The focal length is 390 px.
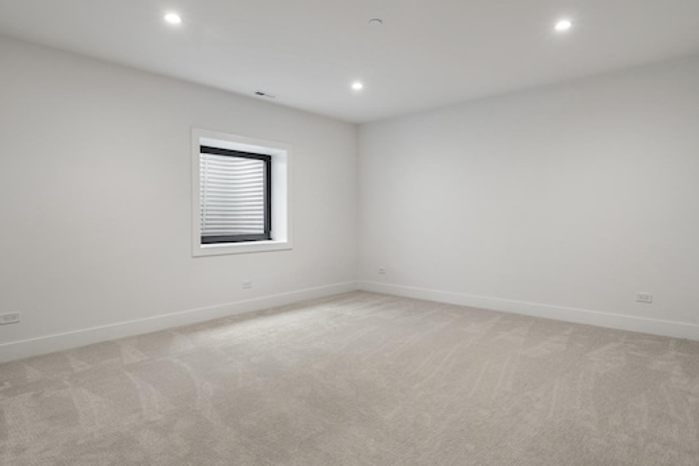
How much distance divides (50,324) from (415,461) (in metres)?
3.44

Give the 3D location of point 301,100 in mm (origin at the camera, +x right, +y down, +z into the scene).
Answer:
(-624, -1733, 5107)

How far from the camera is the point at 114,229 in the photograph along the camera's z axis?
3.94 meters

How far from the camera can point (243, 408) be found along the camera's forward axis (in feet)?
8.20

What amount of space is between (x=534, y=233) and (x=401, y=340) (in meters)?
2.18

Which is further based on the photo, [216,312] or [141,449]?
[216,312]

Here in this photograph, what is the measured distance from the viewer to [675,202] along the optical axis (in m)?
3.73

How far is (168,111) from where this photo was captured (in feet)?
14.0

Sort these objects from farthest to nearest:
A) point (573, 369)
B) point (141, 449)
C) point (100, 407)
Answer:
point (573, 369), point (100, 407), point (141, 449)

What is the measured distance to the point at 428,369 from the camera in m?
3.09

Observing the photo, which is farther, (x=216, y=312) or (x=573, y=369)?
(x=216, y=312)

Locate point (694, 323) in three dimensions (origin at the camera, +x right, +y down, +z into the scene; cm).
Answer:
(327, 85, 367)

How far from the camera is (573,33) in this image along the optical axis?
3188 millimetres

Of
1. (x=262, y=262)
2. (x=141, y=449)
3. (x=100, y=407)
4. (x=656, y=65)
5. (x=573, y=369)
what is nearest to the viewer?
(x=141, y=449)

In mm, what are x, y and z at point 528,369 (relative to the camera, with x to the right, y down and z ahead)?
(1409, 1063, 3074)

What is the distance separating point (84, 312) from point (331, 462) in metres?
3.05

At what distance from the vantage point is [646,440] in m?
2.07

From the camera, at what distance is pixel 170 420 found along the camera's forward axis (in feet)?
7.77

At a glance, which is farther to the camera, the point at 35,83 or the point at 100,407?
the point at 35,83

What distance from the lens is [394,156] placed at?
5.99 m

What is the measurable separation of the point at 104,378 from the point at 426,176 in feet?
14.4

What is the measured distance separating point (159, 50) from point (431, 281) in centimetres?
427

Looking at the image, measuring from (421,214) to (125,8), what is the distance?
4.16 m
